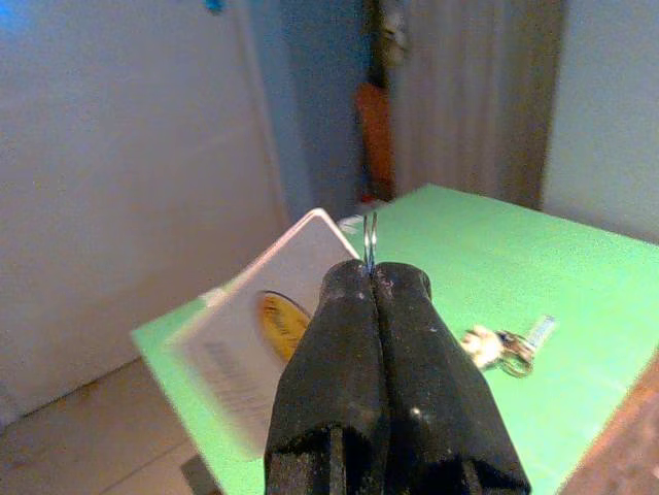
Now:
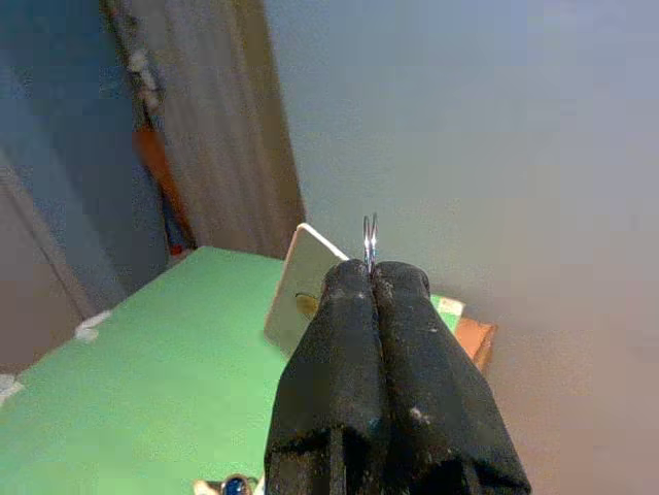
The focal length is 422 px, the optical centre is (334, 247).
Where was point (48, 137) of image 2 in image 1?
[295, 80]
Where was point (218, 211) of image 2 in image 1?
[425, 162]
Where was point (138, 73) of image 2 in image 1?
[390, 31]
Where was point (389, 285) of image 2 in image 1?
on the gripper
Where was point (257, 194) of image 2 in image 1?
[472, 150]
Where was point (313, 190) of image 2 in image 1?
[560, 142]
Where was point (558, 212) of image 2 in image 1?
out of view
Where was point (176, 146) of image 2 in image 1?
[402, 99]
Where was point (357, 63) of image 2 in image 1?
out of view
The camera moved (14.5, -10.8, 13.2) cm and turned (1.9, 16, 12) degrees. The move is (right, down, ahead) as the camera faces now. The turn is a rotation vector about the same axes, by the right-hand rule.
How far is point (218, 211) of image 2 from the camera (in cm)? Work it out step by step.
Same point in image 1: (425, 162)
Lens distortion: small
With the camera's turn undone = (425, 162) rotated by (-1.9, -16, -12) degrees = (289, 173)
Parallax in x = 289 − 218 = 71 px
Pixels from centre = 289 − 334 = -45 px
Depth = (focal length × move right − pixels from centre × move ahead) / parallax = (422 × 14.5 − (-45) × 13.2) / 71 = (6119 − (-594)) / 71 = 6713 / 71 = 94.5 cm
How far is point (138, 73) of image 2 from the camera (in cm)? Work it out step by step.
Same point in image 1: (390, 31)
Lens distortion: small
With the camera's turn undone = (390, 31) rotated by (-1.9, -16, -12) degrees = (227, 50)
Parallax in x = 227 − 138 = 89 px
Pixels from centre = 227 − 334 = -107 px
Depth = (focal length × move right − pixels from centre × move ahead) / parallax = (422 × 14.5 − (-107) × 13.2) / 89 = (6119 − (-1412.4)) / 89 = 7531.4 / 89 = 84.6 cm
